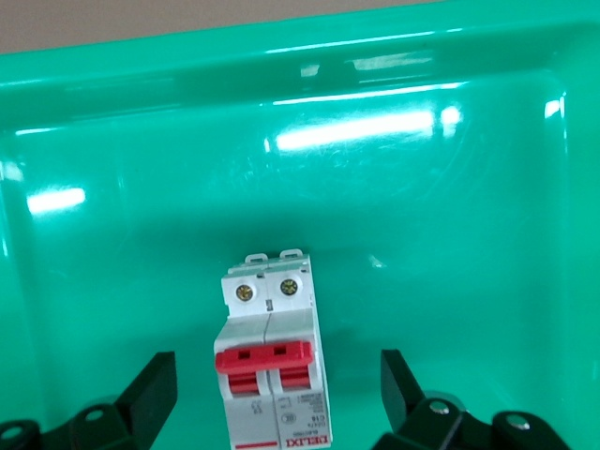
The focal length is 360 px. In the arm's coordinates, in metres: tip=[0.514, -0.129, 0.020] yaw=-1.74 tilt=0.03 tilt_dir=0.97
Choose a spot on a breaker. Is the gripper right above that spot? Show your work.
Breaker: at (271, 362)
Going straight down, the gripper lands at: (278, 358)
Offset right in the image ~ 0.001 m
Offset up in the image ~ 0.017 m
Image right, in the arm's axes = (cos(yaw), sin(yaw)) = (cos(-1.74), sin(-1.74)) = (-0.168, -0.986)
Image up, in the arm's axes = (-sin(yaw), cos(yaw)) = (0.986, -0.168)
Move = offset right * image right + offset up * image up = 0.001 * (-0.168, -0.986) + 0.017 * (0.986, -0.168) = (0.017, -0.004) m
Target = tip + move = (0.514, -0.129) + (0.017, -0.004) = (0.531, -0.133) m
Distance to move = sqrt(0.017**2 + (-0.004)**2) = 0.017 m
Lined up (within 0.02 m)? 0.017 < 0.02, so yes
